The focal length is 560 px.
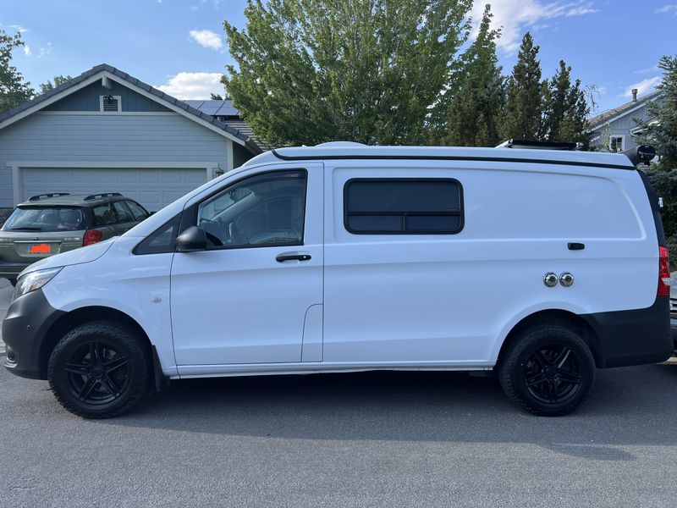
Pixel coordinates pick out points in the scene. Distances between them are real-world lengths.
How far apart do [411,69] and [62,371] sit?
11.6 meters

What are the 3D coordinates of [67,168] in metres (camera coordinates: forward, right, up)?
(14.27, -6.93, 2.17)

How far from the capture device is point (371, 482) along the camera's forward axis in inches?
131

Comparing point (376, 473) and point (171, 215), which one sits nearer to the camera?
point (376, 473)

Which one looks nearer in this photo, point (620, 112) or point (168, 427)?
point (168, 427)

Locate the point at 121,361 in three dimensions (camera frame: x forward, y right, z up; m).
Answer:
(4.25, -1.65, -0.82)

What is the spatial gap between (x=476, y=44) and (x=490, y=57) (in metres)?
0.75

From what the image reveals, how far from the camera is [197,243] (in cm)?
403

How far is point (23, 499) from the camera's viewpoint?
3.13 m

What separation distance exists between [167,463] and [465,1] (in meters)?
15.2

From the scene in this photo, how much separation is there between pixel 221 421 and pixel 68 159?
40.1 ft

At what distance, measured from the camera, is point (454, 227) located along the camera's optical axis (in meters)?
4.32

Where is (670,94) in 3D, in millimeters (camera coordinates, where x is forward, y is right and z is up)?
(10891, 6484, 3114)

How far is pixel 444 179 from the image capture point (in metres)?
4.38

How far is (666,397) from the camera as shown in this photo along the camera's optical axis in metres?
4.88

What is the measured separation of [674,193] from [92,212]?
35.0ft

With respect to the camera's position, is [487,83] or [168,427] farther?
[487,83]

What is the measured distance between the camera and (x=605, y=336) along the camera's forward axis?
4.36 m

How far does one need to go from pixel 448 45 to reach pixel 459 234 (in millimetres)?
12198

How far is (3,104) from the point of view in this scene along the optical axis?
137ft

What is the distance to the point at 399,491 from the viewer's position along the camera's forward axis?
3.23 m

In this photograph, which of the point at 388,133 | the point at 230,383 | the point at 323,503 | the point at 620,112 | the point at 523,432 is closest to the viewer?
the point at 323,503

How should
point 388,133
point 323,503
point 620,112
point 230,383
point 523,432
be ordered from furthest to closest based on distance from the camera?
point 620,112, point 388,133, point 230,383, point 523,432, point 323,503
